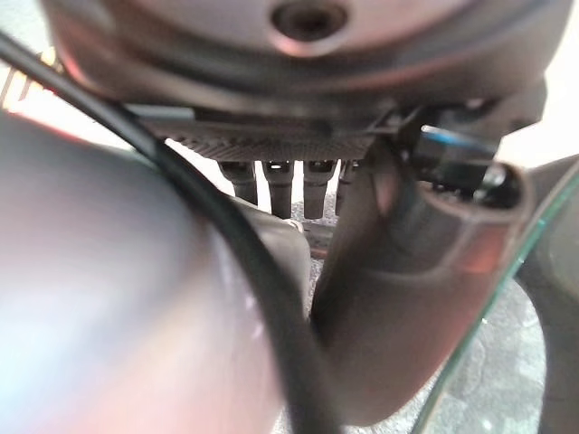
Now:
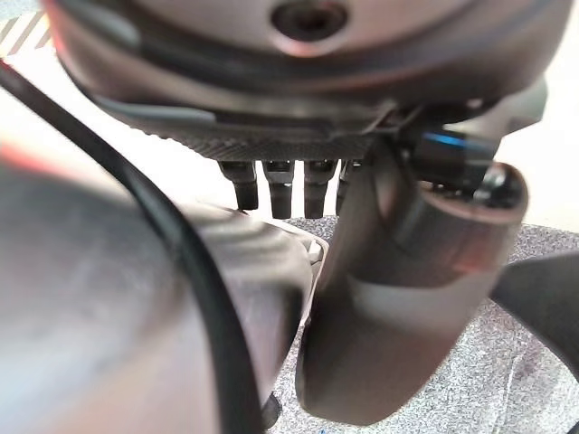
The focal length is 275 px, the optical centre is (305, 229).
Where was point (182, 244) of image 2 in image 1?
moved
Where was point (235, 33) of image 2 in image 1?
on the gripper
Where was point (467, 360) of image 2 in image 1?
hidden
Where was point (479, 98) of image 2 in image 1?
on the gripper
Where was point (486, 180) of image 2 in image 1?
on the gripper
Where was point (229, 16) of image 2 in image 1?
on the gripper
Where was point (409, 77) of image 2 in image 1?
on the gripper
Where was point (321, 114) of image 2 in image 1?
on the gripper
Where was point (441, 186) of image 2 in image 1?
on the gripper
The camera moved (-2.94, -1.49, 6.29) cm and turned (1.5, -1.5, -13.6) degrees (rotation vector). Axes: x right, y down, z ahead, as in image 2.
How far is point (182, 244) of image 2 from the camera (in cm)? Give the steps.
Same point in image 1: it moved, so can't triangulate
Estimated depth ≈ 7.6 cm
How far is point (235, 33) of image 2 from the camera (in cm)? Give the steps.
Same point in image 1: it moves with the camera, so can't triangulate
Estimated depth ≈ 4.8 cm
